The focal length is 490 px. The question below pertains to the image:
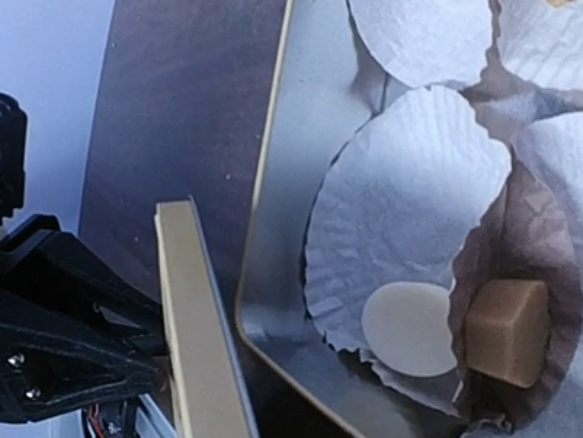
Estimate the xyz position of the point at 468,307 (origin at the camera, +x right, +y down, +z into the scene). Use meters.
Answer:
(0.045, 0.022, 0.118)

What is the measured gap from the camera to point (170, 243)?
0.442 ft

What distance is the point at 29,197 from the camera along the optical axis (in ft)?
1.786

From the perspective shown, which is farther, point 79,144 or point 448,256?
point 79,144

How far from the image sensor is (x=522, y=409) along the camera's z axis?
11.6cm

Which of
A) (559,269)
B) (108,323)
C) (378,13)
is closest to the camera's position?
(559,269)

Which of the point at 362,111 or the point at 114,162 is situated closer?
the point at 362,111

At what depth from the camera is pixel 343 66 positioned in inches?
6.44

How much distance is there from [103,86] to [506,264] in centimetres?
48.3

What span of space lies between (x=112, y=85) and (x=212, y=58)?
0.230 m

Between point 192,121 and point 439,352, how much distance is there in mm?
229

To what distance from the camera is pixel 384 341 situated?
0.146m

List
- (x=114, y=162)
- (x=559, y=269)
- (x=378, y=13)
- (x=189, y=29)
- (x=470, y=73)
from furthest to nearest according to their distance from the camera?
(x=114, y=162)
(x=189, y=29)
(x=378, y=13)
(x=470, y=73)
(x=559, y=269)

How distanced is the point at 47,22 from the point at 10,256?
449 millimetres

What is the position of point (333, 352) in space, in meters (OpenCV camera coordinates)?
(0.014, 0.044, 0.160)

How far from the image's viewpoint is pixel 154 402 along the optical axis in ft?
1.046

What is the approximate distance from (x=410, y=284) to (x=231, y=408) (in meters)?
0.073

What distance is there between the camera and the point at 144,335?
201 mm

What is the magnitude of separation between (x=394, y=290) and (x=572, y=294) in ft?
0.176

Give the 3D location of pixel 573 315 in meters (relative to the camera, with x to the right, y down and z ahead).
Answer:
(0.071, 0.023, 0.109)

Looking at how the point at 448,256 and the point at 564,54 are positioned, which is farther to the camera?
the point at 448,256

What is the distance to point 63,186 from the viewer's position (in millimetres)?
566

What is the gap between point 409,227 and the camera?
157 millimetres
